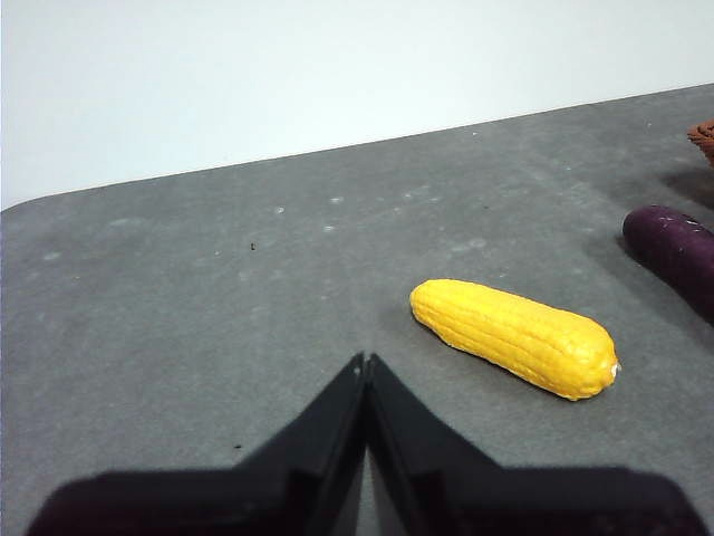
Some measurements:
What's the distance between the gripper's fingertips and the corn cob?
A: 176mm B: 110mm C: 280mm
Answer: A
